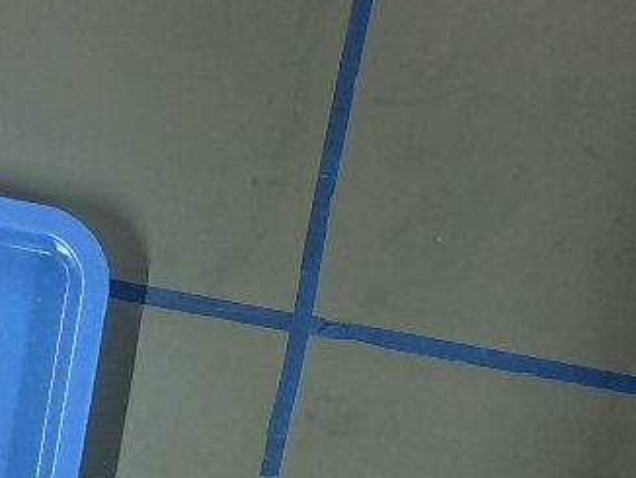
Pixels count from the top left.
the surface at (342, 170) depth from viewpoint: 47.0cm
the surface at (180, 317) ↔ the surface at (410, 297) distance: 12.0cm
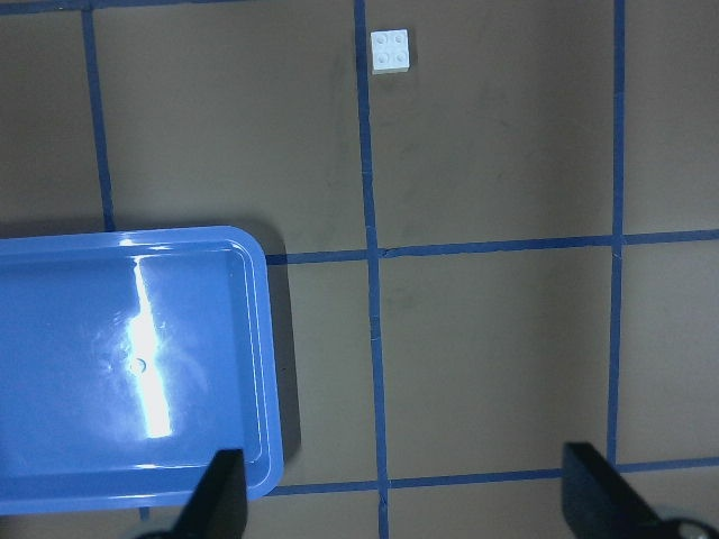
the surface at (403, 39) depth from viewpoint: 45.3cm
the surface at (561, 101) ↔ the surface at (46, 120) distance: 47.0cm
